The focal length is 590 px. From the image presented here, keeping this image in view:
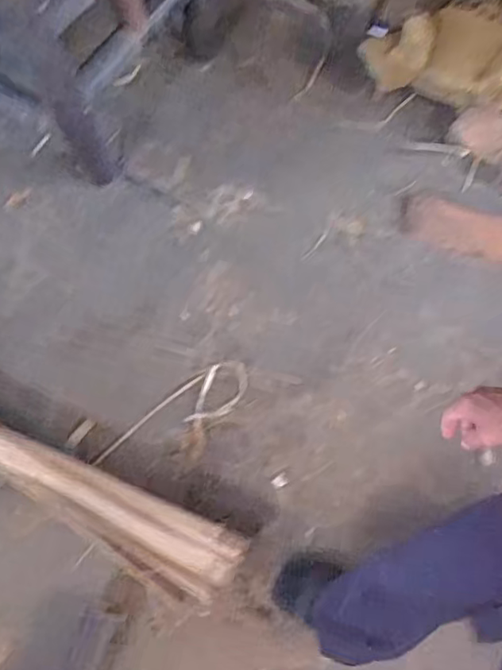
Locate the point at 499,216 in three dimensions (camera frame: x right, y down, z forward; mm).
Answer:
(562, -268, 1281)

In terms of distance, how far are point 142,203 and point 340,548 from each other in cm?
85.7

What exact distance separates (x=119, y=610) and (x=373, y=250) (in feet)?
2.788

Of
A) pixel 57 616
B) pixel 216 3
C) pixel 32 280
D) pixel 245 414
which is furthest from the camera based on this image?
pixel 216 3

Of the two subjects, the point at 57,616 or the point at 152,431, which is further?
the point at 152,431

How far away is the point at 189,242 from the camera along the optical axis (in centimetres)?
136.5

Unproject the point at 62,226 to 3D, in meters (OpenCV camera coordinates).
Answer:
(-0.403, -0.237, 1.347)

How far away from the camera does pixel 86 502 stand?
110.1cm

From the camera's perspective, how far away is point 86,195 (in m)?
1.358

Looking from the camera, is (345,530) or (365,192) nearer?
(345,530)

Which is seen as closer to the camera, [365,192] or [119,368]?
[119,368]

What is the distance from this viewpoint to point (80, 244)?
4.412ft

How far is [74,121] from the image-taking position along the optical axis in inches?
51.53

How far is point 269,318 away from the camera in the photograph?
4.102 feet

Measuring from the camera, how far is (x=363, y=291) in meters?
1.249

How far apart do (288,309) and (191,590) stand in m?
0.567

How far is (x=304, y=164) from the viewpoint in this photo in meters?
1.394

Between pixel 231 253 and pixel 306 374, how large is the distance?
348 millimetres

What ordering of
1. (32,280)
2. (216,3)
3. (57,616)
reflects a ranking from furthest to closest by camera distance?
(216,3) → (32,280) → (57,616)

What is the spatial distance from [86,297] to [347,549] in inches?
29.34

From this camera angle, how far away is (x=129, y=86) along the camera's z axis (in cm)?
139.7

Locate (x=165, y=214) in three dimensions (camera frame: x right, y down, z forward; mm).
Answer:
(-189, -275, 1382)

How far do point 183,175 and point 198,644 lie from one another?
0.975m
